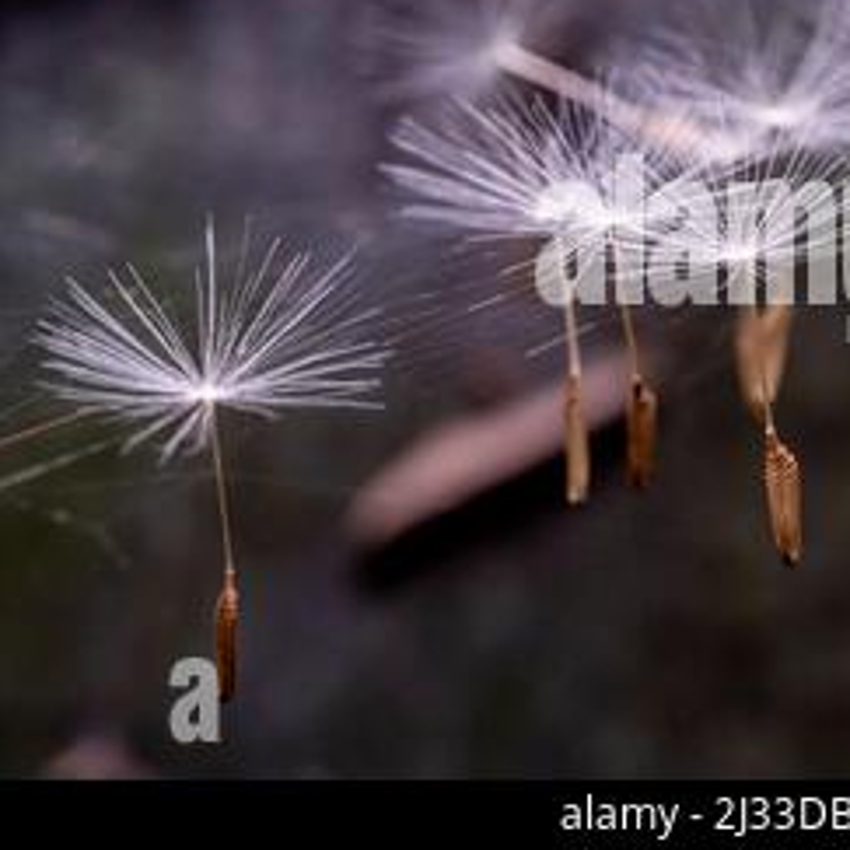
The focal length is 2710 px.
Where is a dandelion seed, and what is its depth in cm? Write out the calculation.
Pixel: (215, 369)
Edges: (54, 397), (372, 316)
Span in pixels = √((372 - 54)² + (397 - 316)²) = 328 px
Physical span ≈ 1.1 cm
Depth = focal length · physical span / span in pixels = 2710 · 1.1 / 328 = 9.1 cm
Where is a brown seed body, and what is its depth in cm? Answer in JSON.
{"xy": [781, 494], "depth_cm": 8.8}
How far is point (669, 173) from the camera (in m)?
0.096
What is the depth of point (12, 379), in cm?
9.4
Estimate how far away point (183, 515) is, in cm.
12.2
